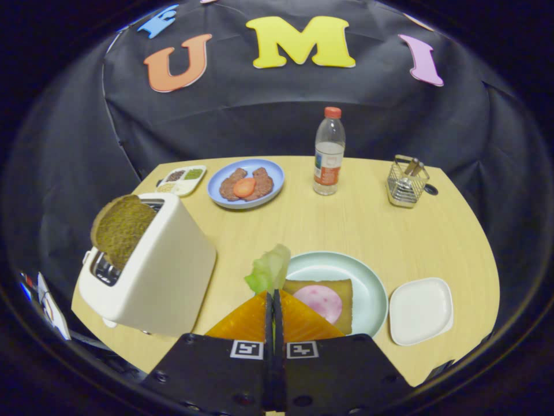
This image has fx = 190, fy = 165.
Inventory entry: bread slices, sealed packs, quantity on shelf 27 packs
<question>How far is the blue plate near (246,182) from me, looking through this camera? Report lengths in meters. Round it. Reply in plain English.</question>
<answer>About 0.47 metres from the camera.</answer>
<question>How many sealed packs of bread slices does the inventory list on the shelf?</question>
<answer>27 packs</answer>
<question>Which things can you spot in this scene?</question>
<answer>I can see a toaster holding bread, a bottle, plates with food, a small white dish, a divided dish, a wire basket, a gripper holding something leafy, and colorful letters on a dark cloth.</answer>
<question>How far back from the lens is the round pale plate near (371,289)? Report lengths in meters. Round it. Reply in plain English.</question>
<answer>It's roughly 0.24 metres from the lens.</answer>
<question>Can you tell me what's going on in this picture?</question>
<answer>A gripper holds a piece of what looks like lettuce near a plate with bread and a pink round slice, on a wooden table set with a toaster, a bottle and other food.</answer>
<question>Find which of the surface at (420,197) and the cream toaster near (157,271) lies farther from the camera. Reply in plain English.</question>
<answer>The surface at (420,197) is the farther one.</answer>
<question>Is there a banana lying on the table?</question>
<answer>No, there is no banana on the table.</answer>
